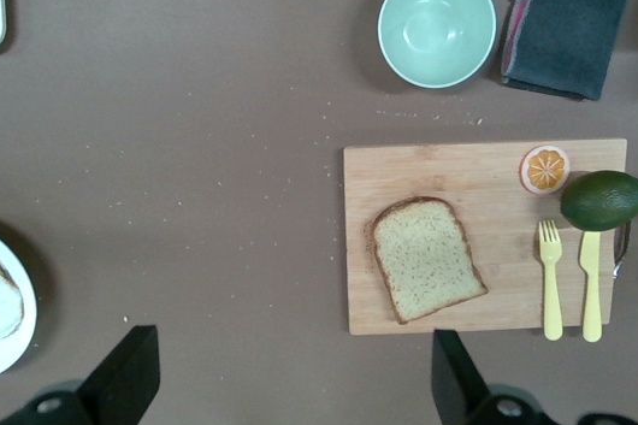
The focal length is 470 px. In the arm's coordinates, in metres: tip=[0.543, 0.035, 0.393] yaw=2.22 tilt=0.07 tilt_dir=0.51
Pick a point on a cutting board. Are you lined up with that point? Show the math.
Cutting board: at (476, 177)
Going straight down, the gripper lands at: (320, 161)
Offset right in the image: about 0.180 m
Offset up in the image: about -0.020 m
Image right, in the arm's axes = (cos(yaw), sin(yaw)) = (cos(2.22), sin(2.22)) = (-0.605, 0.797)
Image up, in the arm's axes = (-sin(yaw), cos(yaw)) = (-0.797, -0.605)
Move = offset right * image right + offset up * image up = 0.180 * (-0.605, 0.797) + (-0.020) * (-0.797, -0.605) = (-0.093, 0.156) m
New position = tip + move = (0.543, 0.035) + (-0.093, 0.156) = (0.450, 0.191) m
Length of the move = sqrt((-0.093)^2 + 0.156^2) = 0.182 m
Lined up (within 0.02 m)? 0.182 >= 0.02, so no
